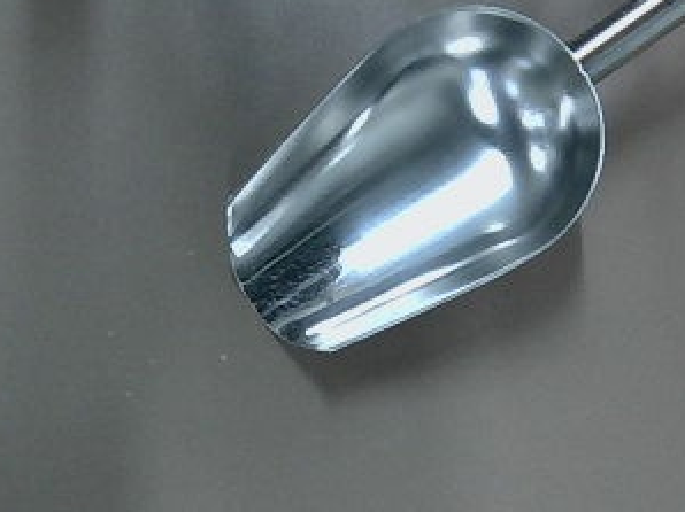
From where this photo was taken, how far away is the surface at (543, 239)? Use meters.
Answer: about 0.384 metres
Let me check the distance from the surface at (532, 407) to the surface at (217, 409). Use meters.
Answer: about 0.120 metres
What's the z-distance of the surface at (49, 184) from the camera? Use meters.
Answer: about 0.416 metres
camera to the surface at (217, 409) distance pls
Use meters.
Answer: about 0.398 metres
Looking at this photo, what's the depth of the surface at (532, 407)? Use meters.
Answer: about 0.402 metres
